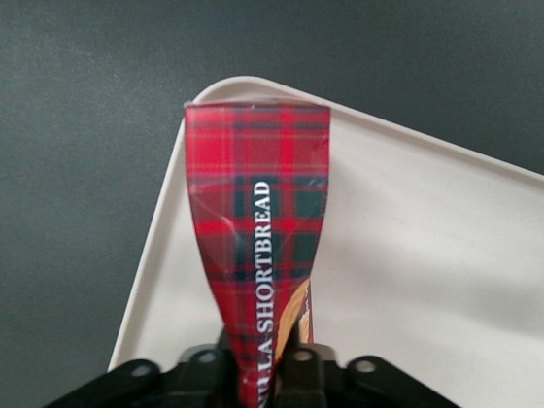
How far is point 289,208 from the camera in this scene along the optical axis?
0.10m

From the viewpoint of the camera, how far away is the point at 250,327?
0.341ft

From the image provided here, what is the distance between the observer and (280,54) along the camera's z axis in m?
0.21

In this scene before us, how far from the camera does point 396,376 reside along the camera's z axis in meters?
0.10

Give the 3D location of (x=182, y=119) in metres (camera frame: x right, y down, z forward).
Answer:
(-0.048, -0.046, 0.205)

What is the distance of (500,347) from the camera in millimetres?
222

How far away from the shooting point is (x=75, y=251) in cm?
20.5

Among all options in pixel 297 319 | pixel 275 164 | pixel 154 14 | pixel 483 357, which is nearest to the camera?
pixel 275 164

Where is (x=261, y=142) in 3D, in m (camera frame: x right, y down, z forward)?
(-0.003, -0.016, 0.100)

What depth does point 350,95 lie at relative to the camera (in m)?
0.21

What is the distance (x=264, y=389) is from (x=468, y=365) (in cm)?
17.2

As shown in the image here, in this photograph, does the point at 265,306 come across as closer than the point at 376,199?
Yes

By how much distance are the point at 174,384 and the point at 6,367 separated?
0.16 meters

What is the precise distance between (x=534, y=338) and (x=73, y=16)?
1.052ft

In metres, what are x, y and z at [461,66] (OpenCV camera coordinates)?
(0.111, -0.080, 0.213)

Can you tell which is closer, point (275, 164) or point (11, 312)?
point (275, 164)

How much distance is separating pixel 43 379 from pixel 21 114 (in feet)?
0.46

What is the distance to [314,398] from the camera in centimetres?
8.9

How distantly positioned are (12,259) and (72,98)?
9.0 cm

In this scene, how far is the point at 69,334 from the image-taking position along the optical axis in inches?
8.17

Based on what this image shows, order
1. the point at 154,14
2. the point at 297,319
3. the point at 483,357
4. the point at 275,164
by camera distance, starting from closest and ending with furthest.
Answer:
the point at 275,164, the point at 297,319, the point at 154,14, the point at 483,357

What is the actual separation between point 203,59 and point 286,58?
0.147 feet
